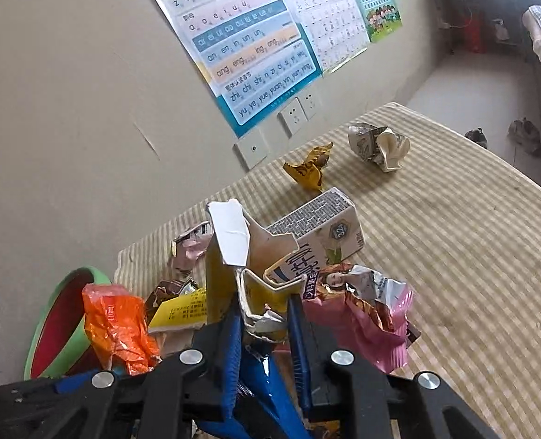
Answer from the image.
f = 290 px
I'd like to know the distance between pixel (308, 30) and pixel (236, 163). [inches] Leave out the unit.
19.8

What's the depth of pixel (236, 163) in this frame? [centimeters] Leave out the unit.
73.4

